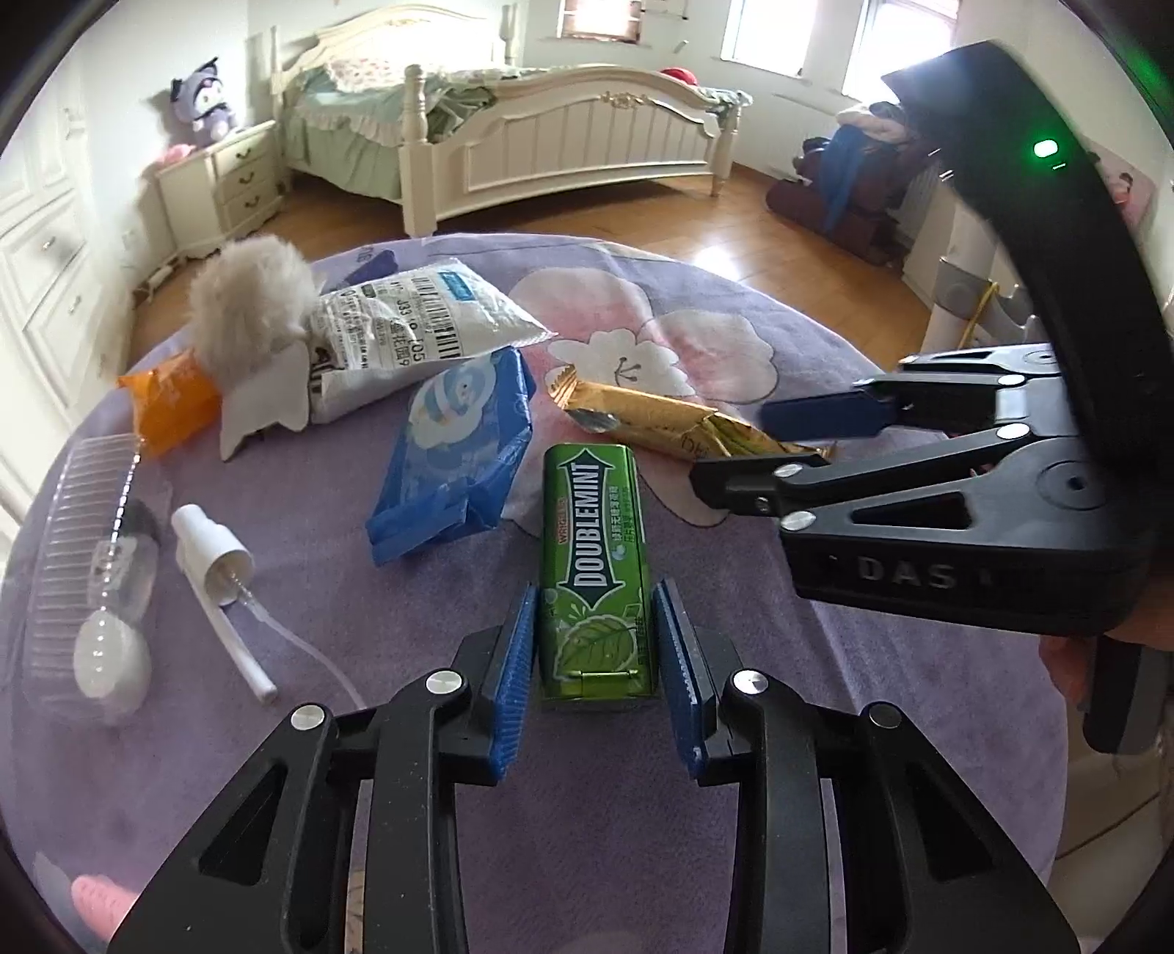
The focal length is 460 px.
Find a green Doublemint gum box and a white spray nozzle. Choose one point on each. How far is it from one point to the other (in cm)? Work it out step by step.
Green Doublemint gum box: at (594, 566), depth ≈ 11.5 cm
White spray nozzle: at (220, 573), depth ≈ 10.6 cm
Difference in the image plane ≈ 11.7 cm
Depth difference = 11.5 - 10.6 = 0.9 cm
Distance = √(difference in the image plane² + depth difference²) = √(11.7² + 0.9²) = 11.7 cm
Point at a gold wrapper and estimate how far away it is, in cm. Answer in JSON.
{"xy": [660, 423], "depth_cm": 16.2}
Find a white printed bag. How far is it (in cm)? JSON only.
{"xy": [425, 323], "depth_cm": 16.8}
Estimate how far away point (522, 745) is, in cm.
10.4
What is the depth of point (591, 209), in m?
1.689
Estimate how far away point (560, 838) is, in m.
0.090
